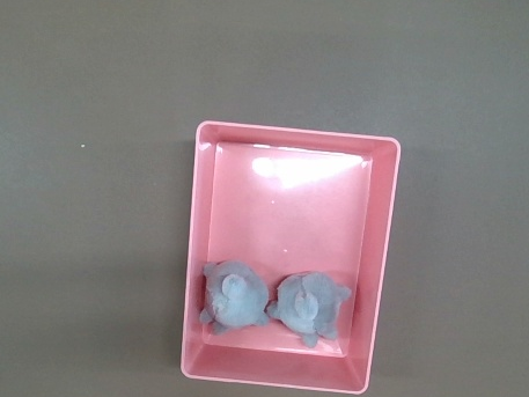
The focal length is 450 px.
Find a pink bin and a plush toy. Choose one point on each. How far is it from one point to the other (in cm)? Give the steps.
Pink bin: pixel (288, 200), depth ≈ 63.4 cm
Plush toy: pixel (309, 296), depth ≈ 58.2 cm
Difference across the image ≈ 13.4 cm
Depth difference = 63.4 − 58.2 = 5.2 cm
Total distance = √(difference across the image² + depth difference²) = √(13.4² + 5.2²) = 14.4 cm
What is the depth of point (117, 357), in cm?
68.0
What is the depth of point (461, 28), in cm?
58.6
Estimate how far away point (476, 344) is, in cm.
65.9
